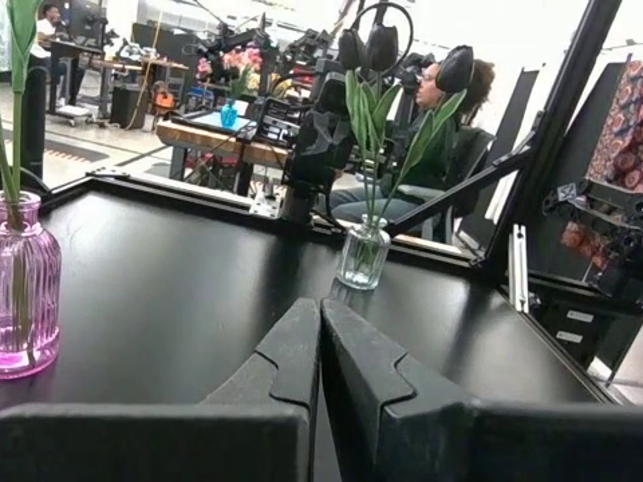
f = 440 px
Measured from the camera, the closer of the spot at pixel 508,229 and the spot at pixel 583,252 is the spot at pixel 508,229.
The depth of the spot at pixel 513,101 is 3896 millimeters.
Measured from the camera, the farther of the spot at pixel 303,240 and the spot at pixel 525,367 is the spot at pixel 303,240.
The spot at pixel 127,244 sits 553 millimeters from the camera.
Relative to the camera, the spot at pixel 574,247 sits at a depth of 3010 millimeters.
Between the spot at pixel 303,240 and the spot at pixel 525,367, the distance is 376 millimeters.
